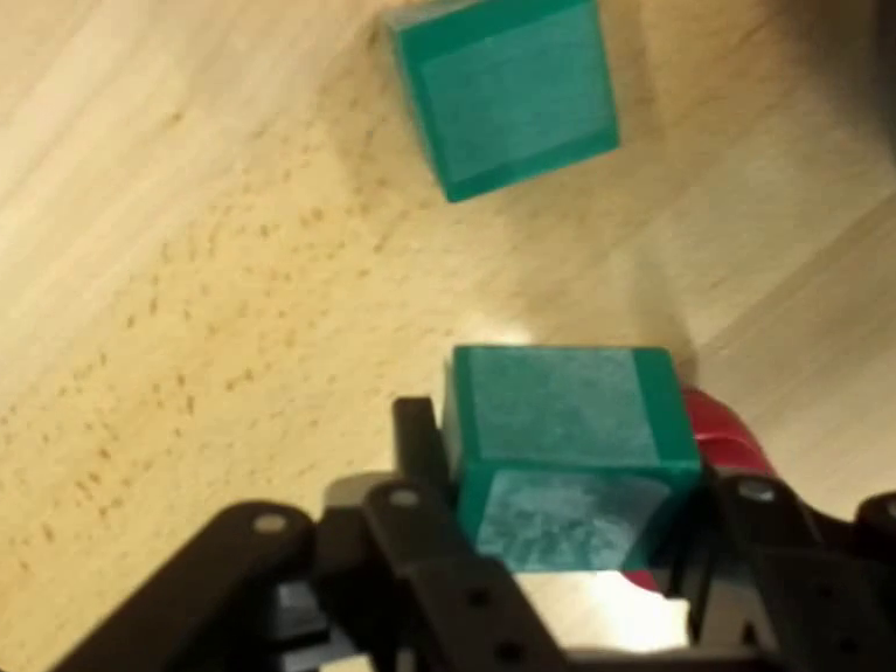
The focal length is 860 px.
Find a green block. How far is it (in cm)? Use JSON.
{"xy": [575, 459], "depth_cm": 13.1}
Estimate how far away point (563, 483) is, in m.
0.13
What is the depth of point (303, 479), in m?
0.25
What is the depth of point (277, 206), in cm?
21.1
